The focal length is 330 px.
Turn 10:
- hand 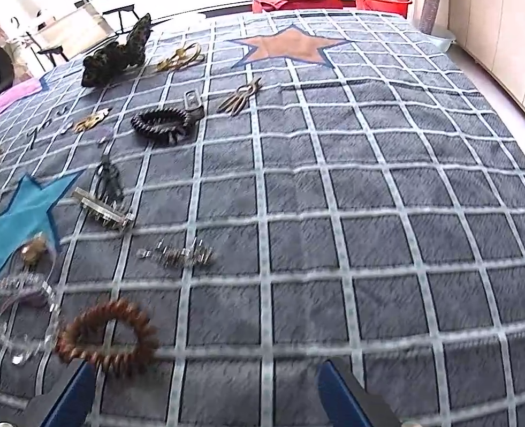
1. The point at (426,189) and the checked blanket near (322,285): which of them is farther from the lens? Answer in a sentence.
It would be the point at (426,189).
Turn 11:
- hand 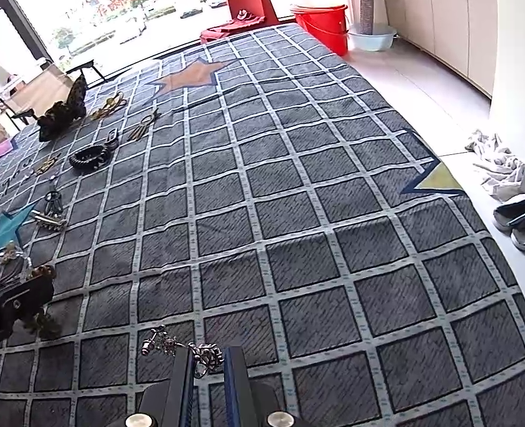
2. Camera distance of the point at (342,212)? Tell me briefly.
Maybe 21.2 cm.
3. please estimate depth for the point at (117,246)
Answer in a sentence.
The point at (117,246) sits about 23.2 cm away.
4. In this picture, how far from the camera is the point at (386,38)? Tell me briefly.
Estimated at 169.6 cm.
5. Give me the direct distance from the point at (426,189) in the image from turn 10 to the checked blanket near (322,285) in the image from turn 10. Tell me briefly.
10.2 cm or so.
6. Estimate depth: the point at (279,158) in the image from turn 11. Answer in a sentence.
It's roughly 26.3 cm from the lens.
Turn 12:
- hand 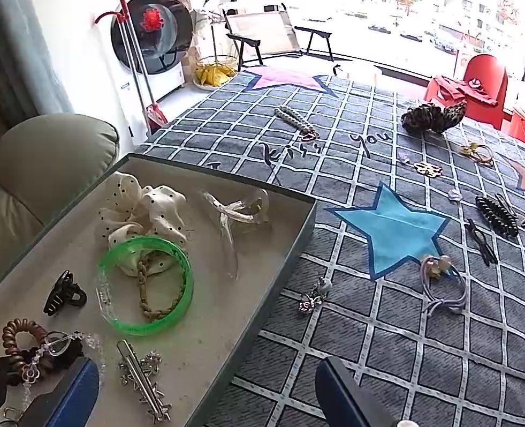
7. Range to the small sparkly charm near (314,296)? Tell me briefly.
Roughly 24.4 cm from the viewpoint.
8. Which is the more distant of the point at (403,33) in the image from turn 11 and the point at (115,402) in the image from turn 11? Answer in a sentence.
The more distant is the point at (403,33) in the image from turn 11.
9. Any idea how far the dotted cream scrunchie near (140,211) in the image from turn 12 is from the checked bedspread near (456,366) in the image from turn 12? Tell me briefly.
roughly 28.5 cm
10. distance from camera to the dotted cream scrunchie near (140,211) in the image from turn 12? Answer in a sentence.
The dotted cream scrunchie near (140,211) in the image from turn 12 sits about 26.8 cm away.
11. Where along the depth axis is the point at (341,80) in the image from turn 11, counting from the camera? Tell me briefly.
Roughly 34.4 cm.
